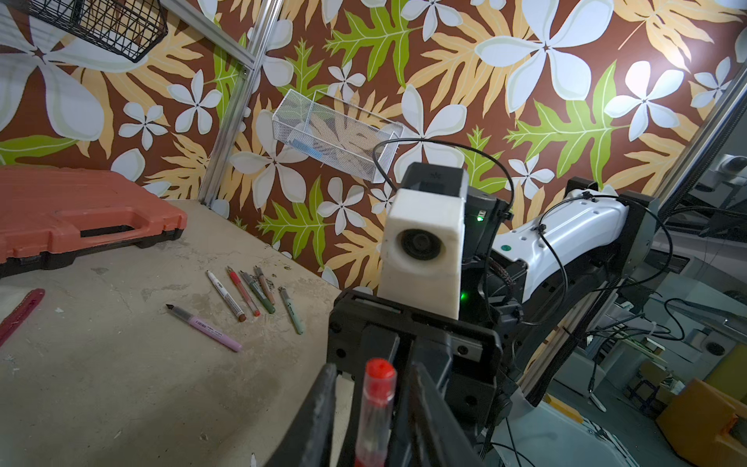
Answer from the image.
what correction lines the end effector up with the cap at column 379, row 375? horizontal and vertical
right 0.2 cm; up 1.5 cm
